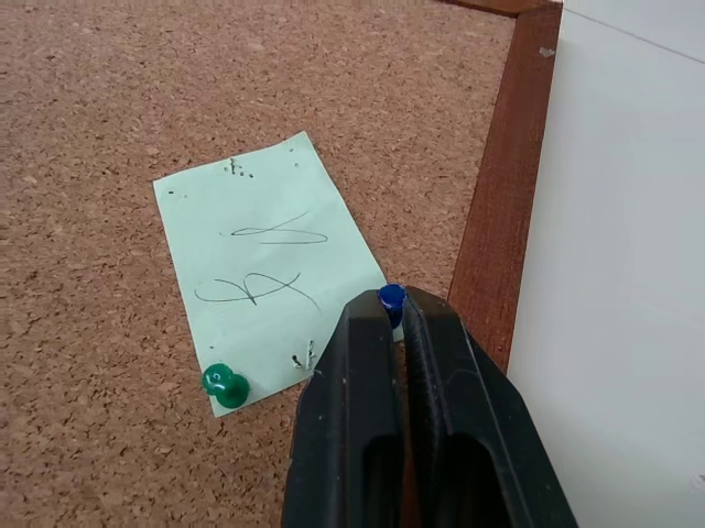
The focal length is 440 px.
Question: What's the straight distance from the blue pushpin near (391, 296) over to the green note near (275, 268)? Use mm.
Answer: roughly 36 mm

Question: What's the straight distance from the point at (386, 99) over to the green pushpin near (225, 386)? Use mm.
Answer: roughly 115 mm

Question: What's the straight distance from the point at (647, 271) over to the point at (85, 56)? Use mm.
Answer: roughly 213 mm

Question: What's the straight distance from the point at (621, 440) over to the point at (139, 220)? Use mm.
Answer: roughly 145 mm

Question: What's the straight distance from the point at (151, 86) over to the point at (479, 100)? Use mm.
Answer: roughly 120 mm

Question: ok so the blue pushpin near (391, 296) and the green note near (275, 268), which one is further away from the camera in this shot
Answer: the green note

